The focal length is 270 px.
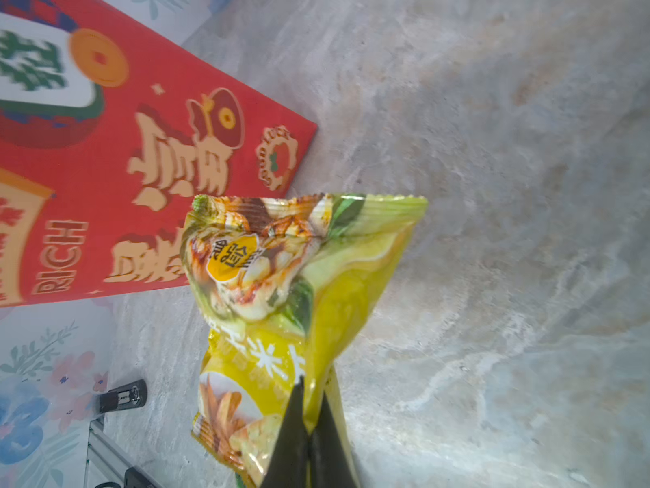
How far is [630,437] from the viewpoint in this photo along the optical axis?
16.3 cm

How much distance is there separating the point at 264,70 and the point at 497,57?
27.4cm

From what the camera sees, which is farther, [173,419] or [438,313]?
[173,419]

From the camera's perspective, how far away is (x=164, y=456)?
408mm

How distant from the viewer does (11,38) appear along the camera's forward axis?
0.383ft

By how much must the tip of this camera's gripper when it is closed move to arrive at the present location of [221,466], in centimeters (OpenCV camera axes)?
(-12.4, 21.2, 24.2)

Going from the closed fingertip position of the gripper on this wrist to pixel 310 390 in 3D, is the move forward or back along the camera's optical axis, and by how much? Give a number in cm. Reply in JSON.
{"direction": "back", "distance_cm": 2.1}

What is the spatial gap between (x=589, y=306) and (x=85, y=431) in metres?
0.87

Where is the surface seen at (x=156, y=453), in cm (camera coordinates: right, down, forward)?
(-27.1, 31.5, 42.1)

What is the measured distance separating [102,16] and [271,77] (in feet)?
0.77

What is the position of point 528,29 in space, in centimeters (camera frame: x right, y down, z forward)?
(14.7, -14.6, 20.8)

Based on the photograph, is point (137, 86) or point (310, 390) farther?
point (137, 86)

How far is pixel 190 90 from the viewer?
185mm

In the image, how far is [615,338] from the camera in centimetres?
17.0

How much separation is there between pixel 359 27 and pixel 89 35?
9.64 inches

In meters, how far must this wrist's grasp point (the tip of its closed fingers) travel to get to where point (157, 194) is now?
0.16

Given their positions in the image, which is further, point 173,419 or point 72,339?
point 72,339

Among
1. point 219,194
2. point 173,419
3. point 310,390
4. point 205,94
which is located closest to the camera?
point 310,390

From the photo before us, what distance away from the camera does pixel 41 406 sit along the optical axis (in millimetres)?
513

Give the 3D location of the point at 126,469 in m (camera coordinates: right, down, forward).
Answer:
(-0.349, 0.371, 0.458)

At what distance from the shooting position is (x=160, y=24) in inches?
19.64

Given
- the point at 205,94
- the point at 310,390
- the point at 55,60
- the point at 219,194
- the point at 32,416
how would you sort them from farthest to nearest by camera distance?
the point at 32,416
the point at 219,194
the point at 205,94
the point at 55,60
the point at 310,390

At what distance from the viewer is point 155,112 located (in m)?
0.17

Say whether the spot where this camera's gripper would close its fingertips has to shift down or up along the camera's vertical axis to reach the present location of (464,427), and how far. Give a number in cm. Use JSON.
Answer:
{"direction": "down", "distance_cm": 7.4}

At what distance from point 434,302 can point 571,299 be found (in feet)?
0.27

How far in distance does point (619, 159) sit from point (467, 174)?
0.08m

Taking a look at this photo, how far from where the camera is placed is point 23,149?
0.12 metres
